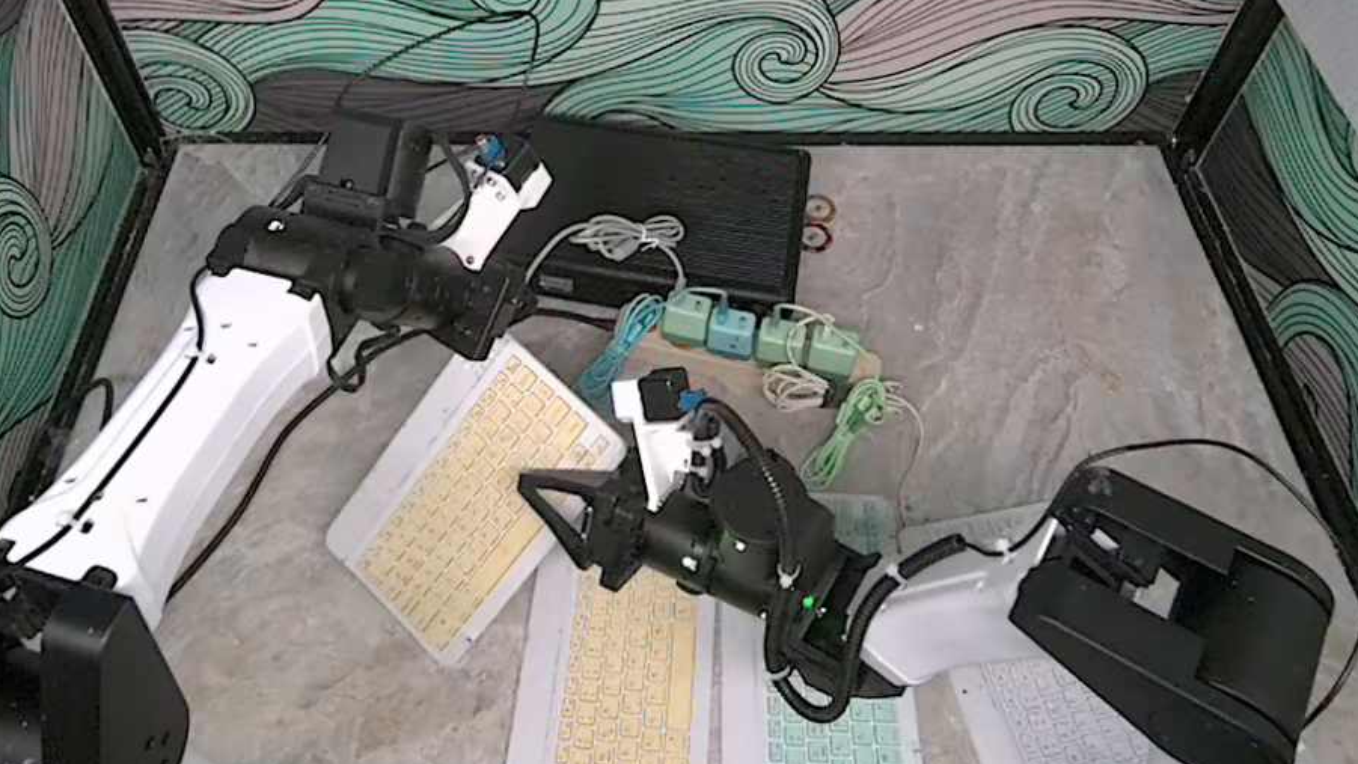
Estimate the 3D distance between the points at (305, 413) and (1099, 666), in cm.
72.9
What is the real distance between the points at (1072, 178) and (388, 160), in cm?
83.9
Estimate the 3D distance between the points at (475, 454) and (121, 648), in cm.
42.5
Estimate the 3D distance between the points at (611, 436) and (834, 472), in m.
0.261
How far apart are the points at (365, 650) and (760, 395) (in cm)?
39.2
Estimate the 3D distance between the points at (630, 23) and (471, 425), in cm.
51.5
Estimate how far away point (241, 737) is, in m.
0.832
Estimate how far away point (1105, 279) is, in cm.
111.3
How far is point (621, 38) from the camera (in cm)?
118.1
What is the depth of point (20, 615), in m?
0.465
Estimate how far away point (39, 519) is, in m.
0.457
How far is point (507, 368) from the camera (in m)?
0.822
